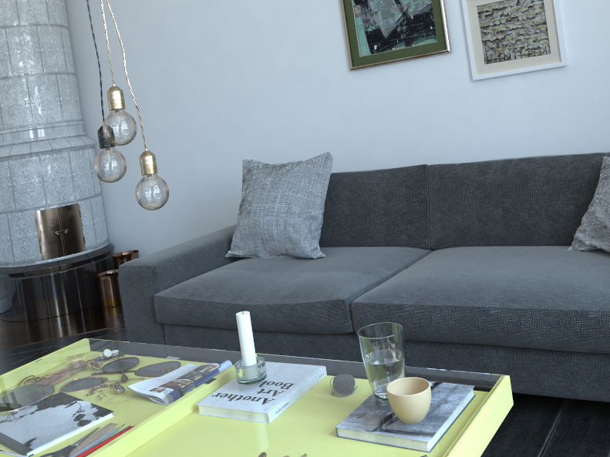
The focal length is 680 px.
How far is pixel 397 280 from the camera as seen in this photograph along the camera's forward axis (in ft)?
8.17

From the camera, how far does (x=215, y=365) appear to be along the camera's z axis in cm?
1084

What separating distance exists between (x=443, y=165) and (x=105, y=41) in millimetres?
2630

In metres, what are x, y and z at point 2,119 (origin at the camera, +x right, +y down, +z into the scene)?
(-1.88, -0.68, 4.21)

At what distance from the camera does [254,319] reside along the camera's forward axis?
2.65m

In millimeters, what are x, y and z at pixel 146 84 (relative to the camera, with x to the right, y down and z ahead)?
(-1024, -928, 4324)

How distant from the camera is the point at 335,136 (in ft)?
12.0

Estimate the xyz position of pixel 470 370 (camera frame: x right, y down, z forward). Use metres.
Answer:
(0.52, 0.44, 2.24)

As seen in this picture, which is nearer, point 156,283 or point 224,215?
point 156,283

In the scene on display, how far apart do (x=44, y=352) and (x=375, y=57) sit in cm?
228

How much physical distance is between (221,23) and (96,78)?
116 centimetres

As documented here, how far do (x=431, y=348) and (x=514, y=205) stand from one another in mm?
799

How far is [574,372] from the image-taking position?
2.06 metres

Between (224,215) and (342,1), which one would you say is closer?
(342,1)

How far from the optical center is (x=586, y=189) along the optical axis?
2.61 m

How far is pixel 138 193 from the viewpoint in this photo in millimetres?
1517

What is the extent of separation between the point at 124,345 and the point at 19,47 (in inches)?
298

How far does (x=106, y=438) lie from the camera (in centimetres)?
978

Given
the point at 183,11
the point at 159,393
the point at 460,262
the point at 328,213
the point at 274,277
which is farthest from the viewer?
the point at 159,393

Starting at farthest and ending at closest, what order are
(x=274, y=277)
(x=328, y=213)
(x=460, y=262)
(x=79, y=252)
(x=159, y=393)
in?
(x=159, y=393) > (x=79, y=252) > (x=328, y=213) > (x=274, y=277) > (x=460, y=262)

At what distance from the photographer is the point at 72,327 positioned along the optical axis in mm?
4039

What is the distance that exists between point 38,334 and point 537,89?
9.82ft

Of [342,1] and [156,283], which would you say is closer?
[156,283]
